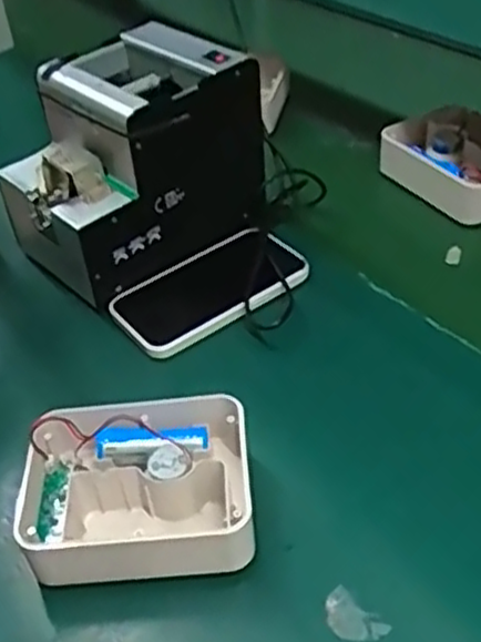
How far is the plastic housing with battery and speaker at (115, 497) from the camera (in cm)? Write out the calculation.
Endpoints: (14, 505), (253, 505)
Real span ≈ 13.8 cm
Span in the image = 253 − 14 = 239 px
Focal length ≈ 760 px
Distance = focal length × real span ÷ span in the image = 760 × 13.8 ÷ 239 = 43.9 cm
